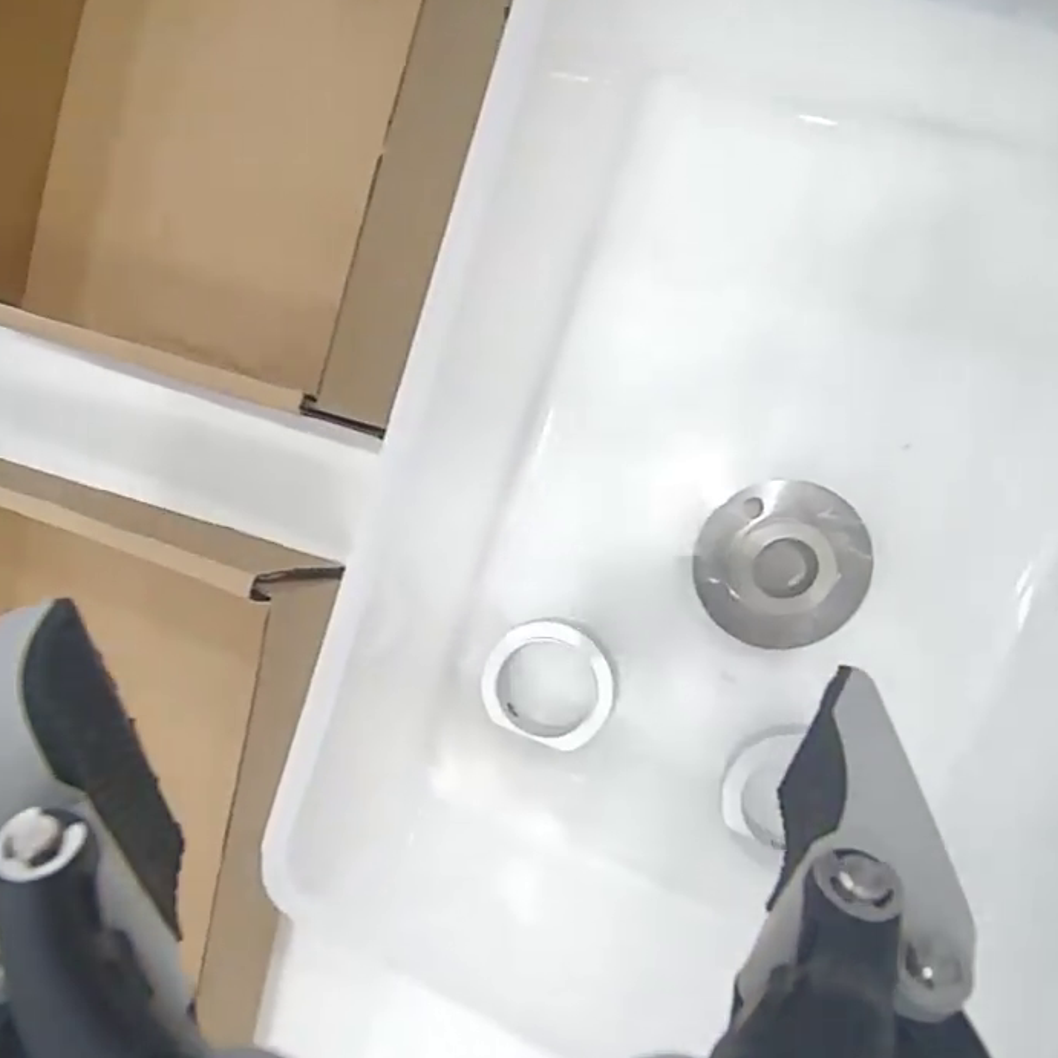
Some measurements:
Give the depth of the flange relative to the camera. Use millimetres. 229 mm.
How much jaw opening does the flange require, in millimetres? 56 mm.
